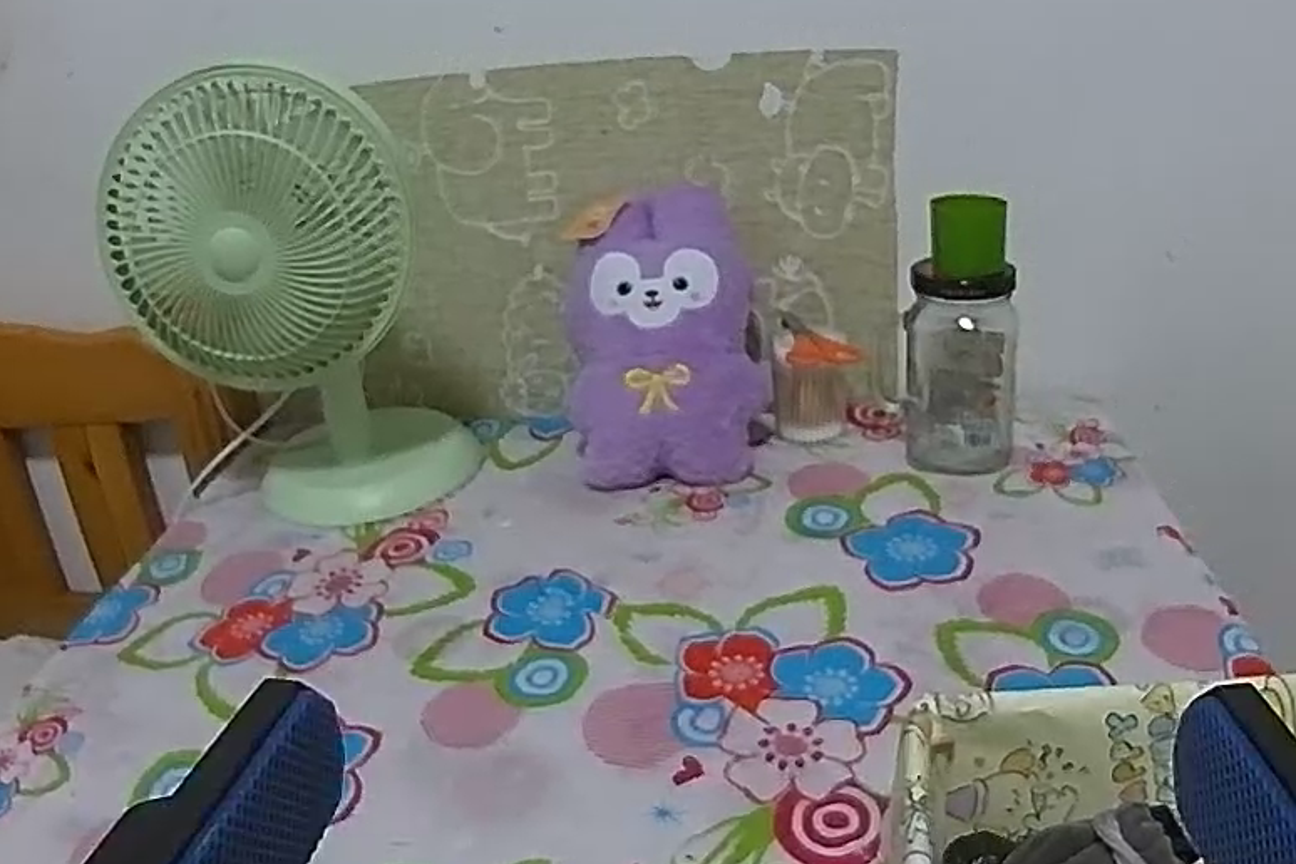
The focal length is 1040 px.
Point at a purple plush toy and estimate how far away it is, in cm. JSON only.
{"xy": [660, 344], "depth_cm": 71.7}
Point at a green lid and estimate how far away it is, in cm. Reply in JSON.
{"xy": [968, 236], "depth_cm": 67.0}
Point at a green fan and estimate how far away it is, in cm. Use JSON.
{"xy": [263, 277], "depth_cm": 58.1}
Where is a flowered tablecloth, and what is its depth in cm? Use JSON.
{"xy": [598, 695], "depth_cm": 51.3}
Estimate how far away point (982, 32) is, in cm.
74.8
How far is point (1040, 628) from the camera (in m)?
0.545
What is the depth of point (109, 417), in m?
0.830
